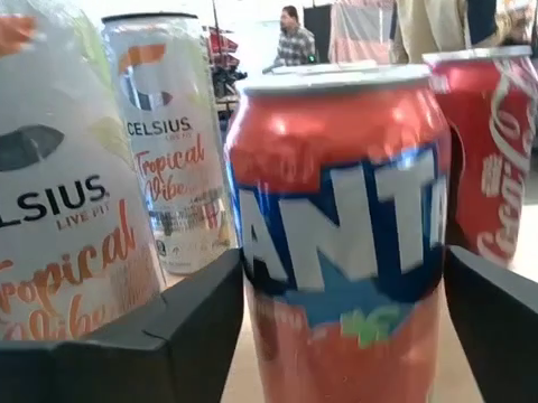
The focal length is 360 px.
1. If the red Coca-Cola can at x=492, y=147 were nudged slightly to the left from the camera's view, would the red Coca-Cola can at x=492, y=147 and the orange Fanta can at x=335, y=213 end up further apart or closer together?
closer together
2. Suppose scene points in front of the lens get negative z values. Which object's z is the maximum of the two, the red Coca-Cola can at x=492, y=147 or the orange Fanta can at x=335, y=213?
the orange Fanta can
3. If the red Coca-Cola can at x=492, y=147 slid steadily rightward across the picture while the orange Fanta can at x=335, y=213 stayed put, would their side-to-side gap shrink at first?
no
